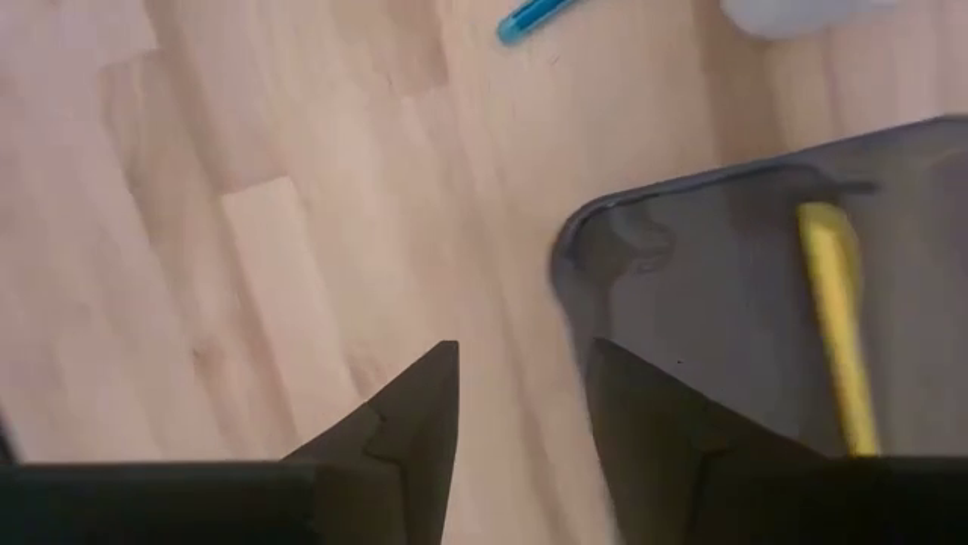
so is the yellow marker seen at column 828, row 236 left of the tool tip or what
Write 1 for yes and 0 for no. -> 0
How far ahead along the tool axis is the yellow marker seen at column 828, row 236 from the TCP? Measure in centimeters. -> Still 10.5 cm.
